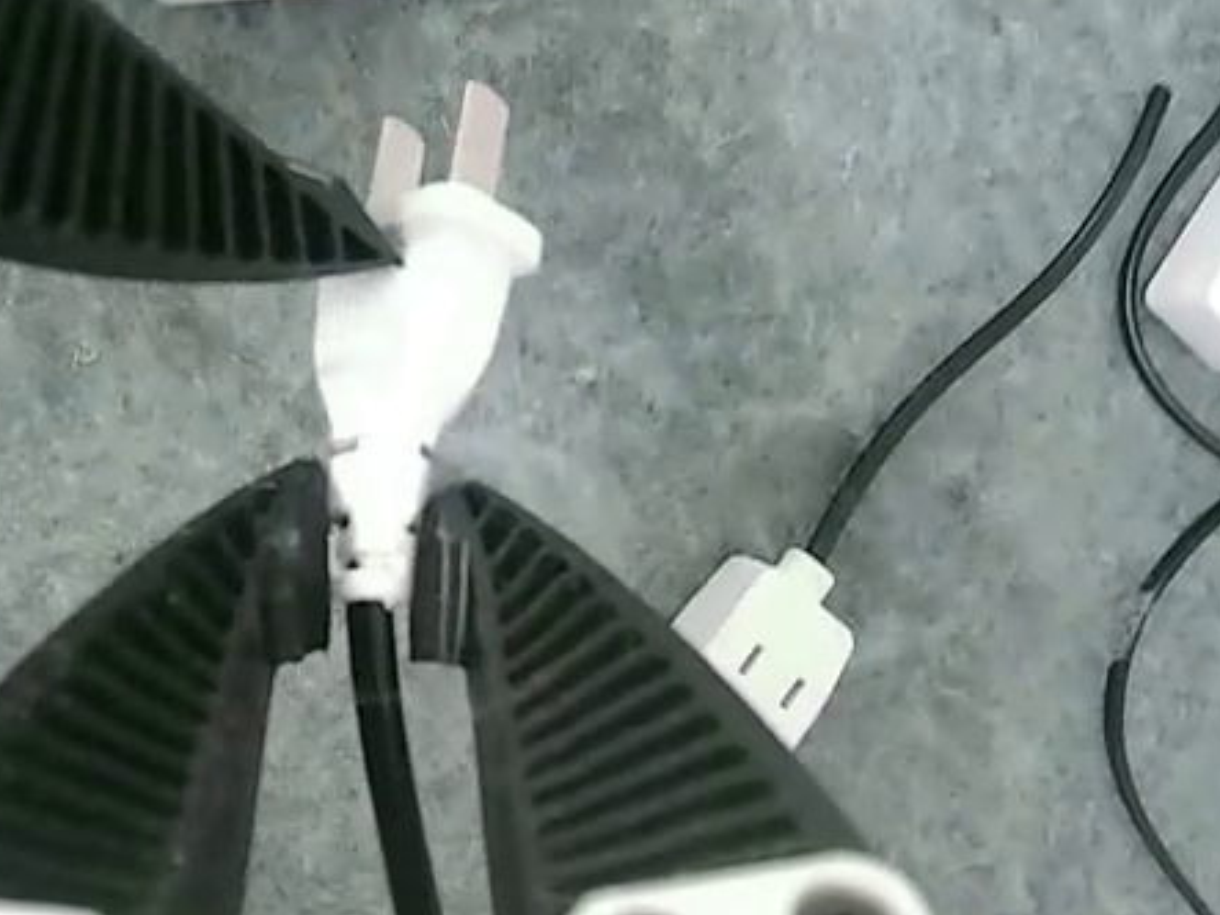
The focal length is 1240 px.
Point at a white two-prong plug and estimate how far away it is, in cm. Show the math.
Position in the image: (403, 332)
Endpoints: (316, 305), (483, 370)
Apparent size = √((483 - 316)² + (370 - 305)²) = 179 px
True size ≈ 2.2 cm
Depth = focal length · true size / apparent size = 1240 · 2.2 / 179 = 15.2 cm
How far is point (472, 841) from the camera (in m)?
0.258
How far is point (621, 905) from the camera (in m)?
0.078
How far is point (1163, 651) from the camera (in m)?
0.287
